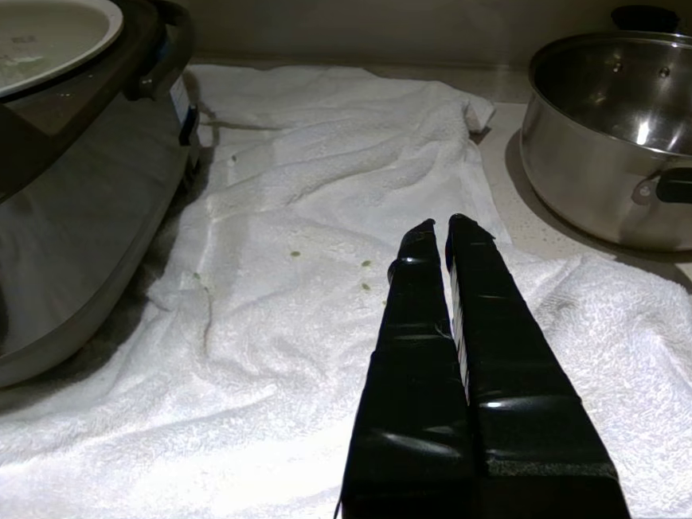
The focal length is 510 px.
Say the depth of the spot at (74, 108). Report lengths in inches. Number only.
13.1

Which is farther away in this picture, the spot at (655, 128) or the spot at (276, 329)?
spot at (655, 128)

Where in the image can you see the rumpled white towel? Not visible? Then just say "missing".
(311, 285)

